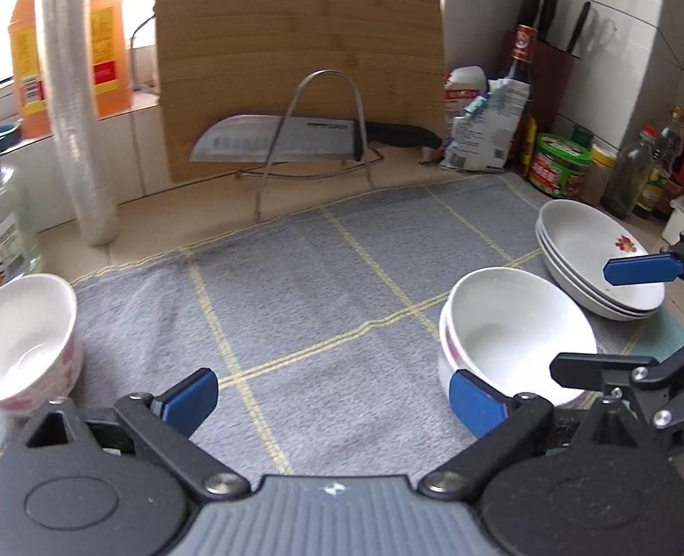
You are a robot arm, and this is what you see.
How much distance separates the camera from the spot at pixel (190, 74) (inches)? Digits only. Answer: 11.2
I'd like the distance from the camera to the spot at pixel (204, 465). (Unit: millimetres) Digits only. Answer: 64
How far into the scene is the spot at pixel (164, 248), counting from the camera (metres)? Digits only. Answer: 0.332
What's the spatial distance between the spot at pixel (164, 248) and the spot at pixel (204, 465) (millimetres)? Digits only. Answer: 311
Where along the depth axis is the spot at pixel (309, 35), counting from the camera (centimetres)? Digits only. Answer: 32.7
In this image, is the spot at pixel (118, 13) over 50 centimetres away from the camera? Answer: no
